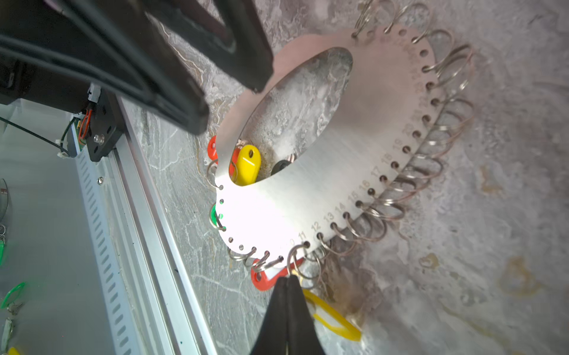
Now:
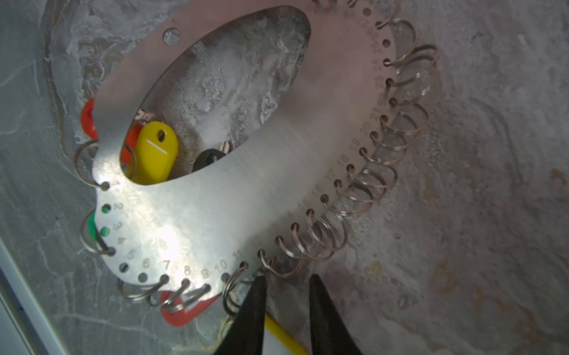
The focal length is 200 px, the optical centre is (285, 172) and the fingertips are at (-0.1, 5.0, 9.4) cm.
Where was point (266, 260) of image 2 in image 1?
[324, 241]
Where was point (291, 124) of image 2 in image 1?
[340, 134]
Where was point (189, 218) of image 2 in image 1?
[269, 208]
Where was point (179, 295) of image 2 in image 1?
[262, 261]
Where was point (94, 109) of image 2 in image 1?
[215, 143]
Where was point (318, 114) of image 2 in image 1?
[361, 124]
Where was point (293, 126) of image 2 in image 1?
[341, 135]
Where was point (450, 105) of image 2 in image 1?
[506, 94]
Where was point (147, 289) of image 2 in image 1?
[244, 254]
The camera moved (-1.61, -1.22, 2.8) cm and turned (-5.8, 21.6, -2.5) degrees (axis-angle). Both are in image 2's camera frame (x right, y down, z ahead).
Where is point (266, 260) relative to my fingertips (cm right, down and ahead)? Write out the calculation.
In image 1: (324, 241)
Lens distortion: small
With the camera's turn undone = (324, 241) rotated by (5.8, -21.6, 2.5) degrees = (245, 219)
Shift in y = 219 - 260 = -41 px
Pixels from centre = 219 - 172 = 47 px
Depth = (focal length * move down - pixels from centre * move ahead) / shift = (200 * (-1.22) - 47 * 2.8) / (-41) = (-244 - 131.6) / (-41) = -375.6 / (-41) = 9.2 cm
Right of the camera: about -0.9 cm
Down from the camera: about 3.8 cm
From the fingertips = (right, down, depth) - fingertips = (-0.9, 3.8, 9.2) - (-0.1, 5.0, 9.4) = (-0.8, -1.2, -0.2) cm
If I closed now, would that point be between the fingertips? maybe
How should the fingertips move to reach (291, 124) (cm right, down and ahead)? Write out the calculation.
In image 1: (340, 134)
Lens distortion: small
With the camera's turn undone = (340, 134) rotated by (5.8, -21.6, 2.5) degrees = (266, 115)
Shift in x = 266 - 291 = -25 px
Pixels from centre = 266 - 285 = -19 px
Depth = (focal length * move right - pixels from centre * move ahead) / shift = (200 * (-1.61) - (-19) * 2.8) / (-25) = (-322 - (-53.2)) / (-25) = -268.8 / (-25) = 10.8 cm
Right of the camera: about 0.3 cm
Down from the camera: about -2.4 cm
From the fingertips = (right, down, depth) - fingertips = (0.3, -2.4, 10.8) - (-0.1, 5.0, 9.4) = (0.4, -7.4, 1.4) cm
If I closed now, would that point be between the fingertips? no
